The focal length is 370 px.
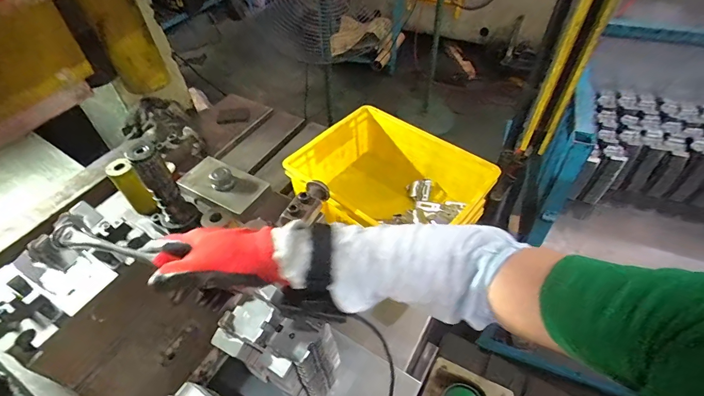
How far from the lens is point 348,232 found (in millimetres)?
361

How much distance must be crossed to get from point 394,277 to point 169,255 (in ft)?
0.737

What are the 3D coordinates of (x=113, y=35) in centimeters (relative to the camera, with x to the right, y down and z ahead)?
(-19.0, -13.0, 29.3)

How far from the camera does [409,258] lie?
1.125ft

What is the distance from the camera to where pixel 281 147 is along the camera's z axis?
98.9 cm

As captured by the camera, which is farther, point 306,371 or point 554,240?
point 554,240

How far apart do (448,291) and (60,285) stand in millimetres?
455

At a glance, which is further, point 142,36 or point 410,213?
point 410,213

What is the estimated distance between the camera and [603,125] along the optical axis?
1183 mm

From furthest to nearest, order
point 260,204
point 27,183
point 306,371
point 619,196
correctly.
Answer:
point 619,196 > point 27,183 > point 260,204 > point 306,371

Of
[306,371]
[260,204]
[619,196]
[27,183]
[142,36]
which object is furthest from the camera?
[619,196]

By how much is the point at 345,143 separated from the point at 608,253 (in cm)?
80.7

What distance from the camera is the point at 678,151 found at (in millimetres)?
1067

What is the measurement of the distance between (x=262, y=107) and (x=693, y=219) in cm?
137.1

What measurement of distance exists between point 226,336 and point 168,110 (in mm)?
669

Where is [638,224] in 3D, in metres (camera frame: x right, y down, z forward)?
(0.877, 0.080, 1.123)

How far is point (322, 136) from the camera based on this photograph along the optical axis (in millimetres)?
762

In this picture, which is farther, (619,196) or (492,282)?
(619,196)

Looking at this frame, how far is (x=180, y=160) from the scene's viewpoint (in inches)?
27.60

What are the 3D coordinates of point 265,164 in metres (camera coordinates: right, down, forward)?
(-0.236, -0.091, 1.002)

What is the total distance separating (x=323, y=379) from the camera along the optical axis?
20.08 inches

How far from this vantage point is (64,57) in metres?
0.279

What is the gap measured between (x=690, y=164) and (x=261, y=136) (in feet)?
4.002
